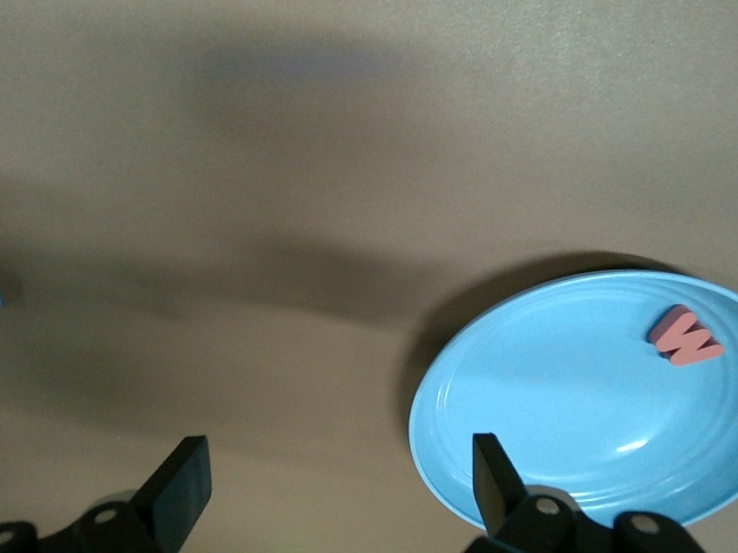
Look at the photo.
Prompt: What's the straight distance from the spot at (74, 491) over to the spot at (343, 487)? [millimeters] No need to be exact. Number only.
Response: 205

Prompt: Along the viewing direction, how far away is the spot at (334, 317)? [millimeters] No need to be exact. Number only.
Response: 245

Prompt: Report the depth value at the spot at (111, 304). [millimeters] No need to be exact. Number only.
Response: 252

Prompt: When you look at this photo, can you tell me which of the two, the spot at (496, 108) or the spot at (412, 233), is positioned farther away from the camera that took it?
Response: spot at (412, 233)

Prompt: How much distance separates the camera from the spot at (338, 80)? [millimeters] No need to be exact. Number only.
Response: 191

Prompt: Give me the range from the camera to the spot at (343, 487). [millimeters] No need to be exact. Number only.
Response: 309

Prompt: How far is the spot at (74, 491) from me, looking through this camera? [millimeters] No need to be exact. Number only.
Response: 332

